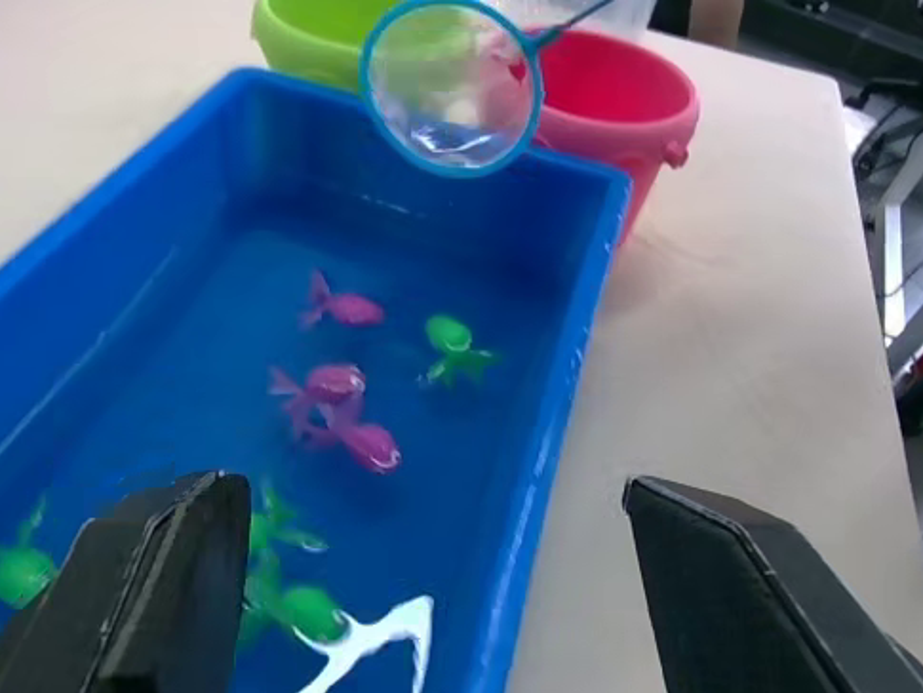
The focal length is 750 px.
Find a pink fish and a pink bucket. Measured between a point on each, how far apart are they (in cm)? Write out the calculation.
Pink fish: pixel (332, 385), depth: about 30.8 cm
Pink bucket: pixel (619, 105), depth: about 43.2 cm
Gap in the image plane: about 23.1 cm
Depth gap = 43.2 - 30.8 = 12.4 cm
Distance = sqrt(gap in the image plane^2 + depth gap^2) = sqrt(23.1^2 + 12.4^2) = 26.2 cm
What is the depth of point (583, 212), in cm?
34.6
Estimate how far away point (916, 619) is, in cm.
31.0
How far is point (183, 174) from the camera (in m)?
0.331
